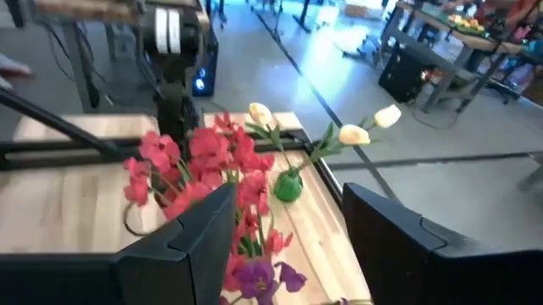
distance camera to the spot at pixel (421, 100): 10.7 feet
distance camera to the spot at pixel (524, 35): 9.7 feet
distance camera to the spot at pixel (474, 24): 9.2 feet
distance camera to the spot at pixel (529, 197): 7.6 feet
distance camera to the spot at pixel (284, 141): 2.7 feet
